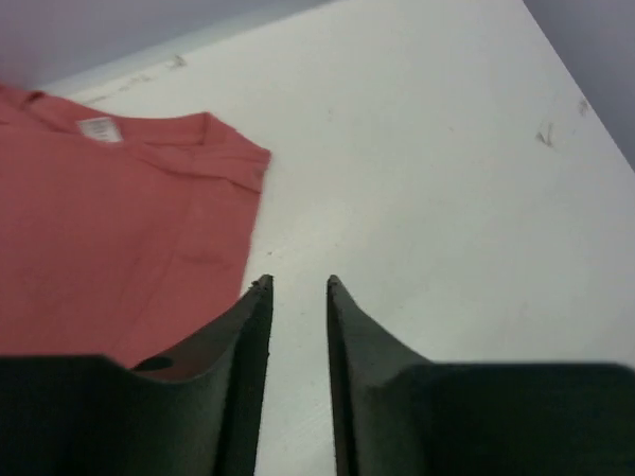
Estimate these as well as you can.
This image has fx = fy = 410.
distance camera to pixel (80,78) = 35.2 centimeters.
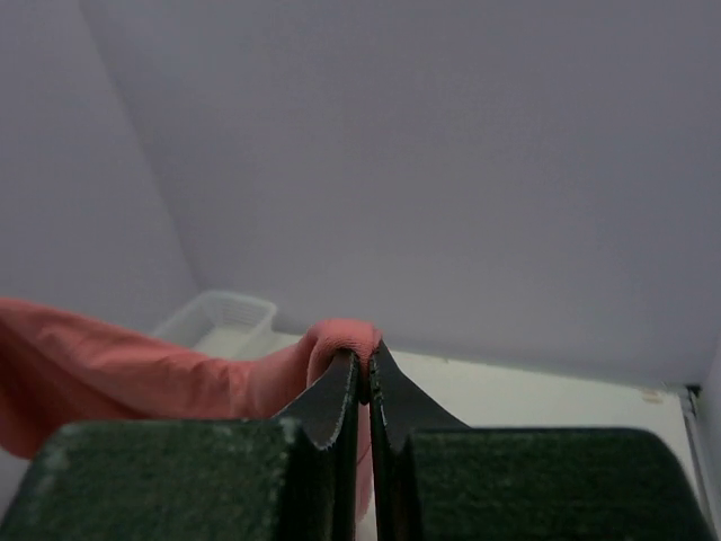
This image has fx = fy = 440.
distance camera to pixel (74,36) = 87.5 centimeters.
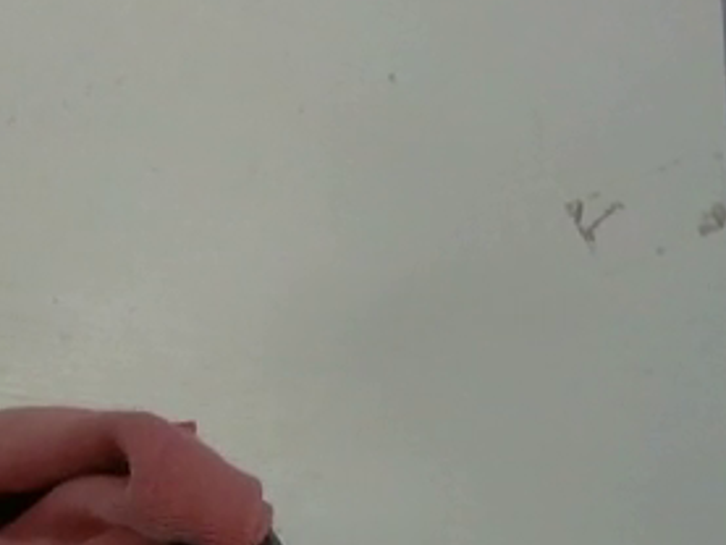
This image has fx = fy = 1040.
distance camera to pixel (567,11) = 60.3 centimeters.
